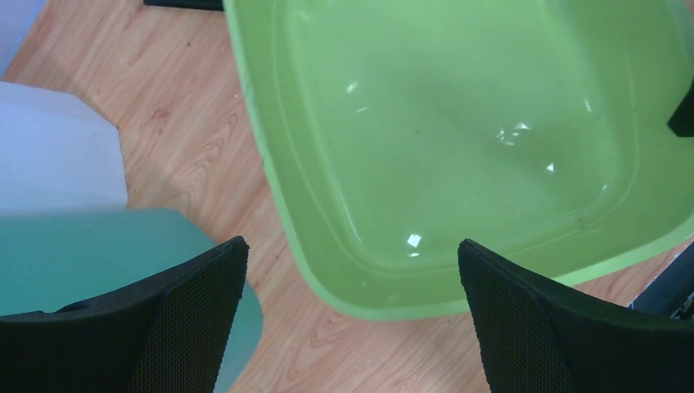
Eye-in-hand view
<question>How far forward along the gripper's axis does the green container at x=458, y=119 sit relative to the gripper's fingertips (inches)? A rough figure will do. Tell me briefly.</question>
<answer>About 6 inches, forward only.</answer>
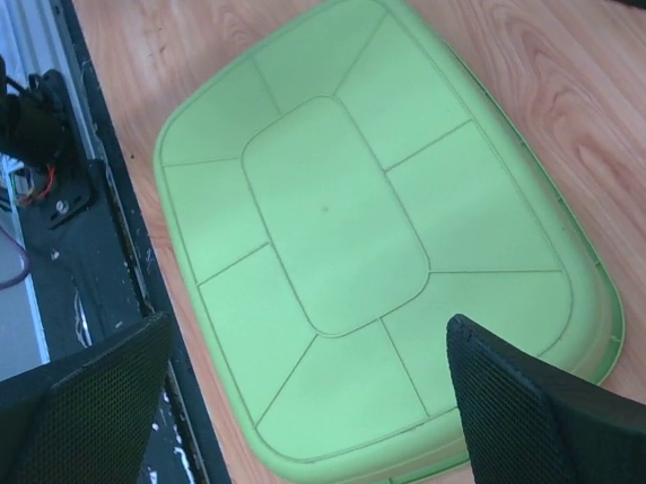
<question>How far forward along the gripper's axis does the green container at x=369, y=217 sit relative to the gripper's fingertips (inches)? A rough figure will do. Tell me briefly.</question>
<answer>About 6 inches, forward only.</answer>
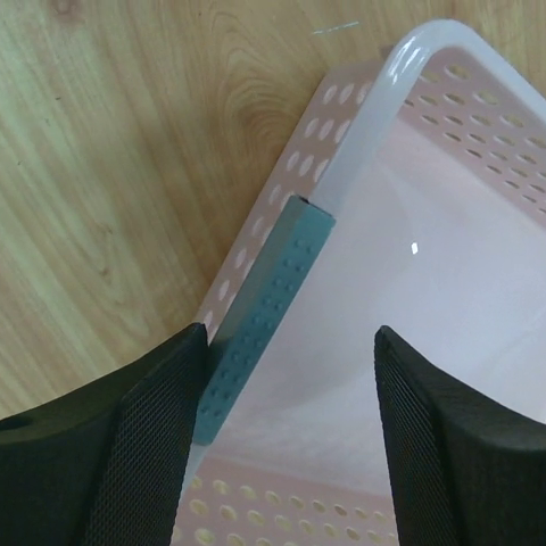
<question>How far forward along the gripper's axis does the basket at x=502, y=250 sit relative to the gripper's fingertips (inches)? A rough figure will do. Tell me briefly.</question>
<answer>About 4 inches, forward only.</answer>
